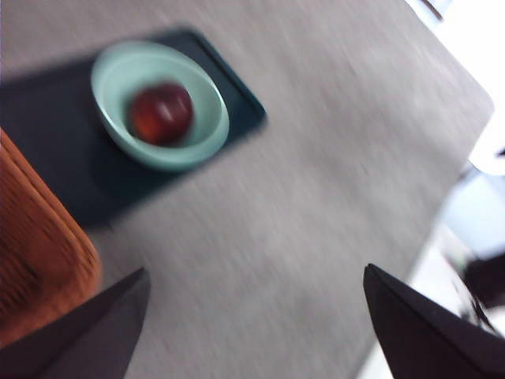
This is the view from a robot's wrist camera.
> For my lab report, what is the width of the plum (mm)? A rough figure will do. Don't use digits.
sixty-two millimetres
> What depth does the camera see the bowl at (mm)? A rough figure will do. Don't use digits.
three hundred fifty-one millimetres
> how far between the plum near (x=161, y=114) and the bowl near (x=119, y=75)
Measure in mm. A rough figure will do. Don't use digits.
fifty-nine millimetres
